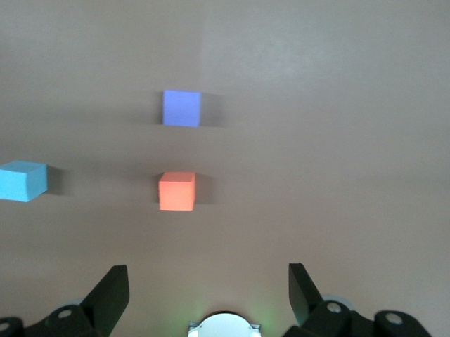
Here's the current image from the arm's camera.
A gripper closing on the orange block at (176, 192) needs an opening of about 0.07 meters.
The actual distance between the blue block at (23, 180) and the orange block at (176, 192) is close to 0.29 meters.
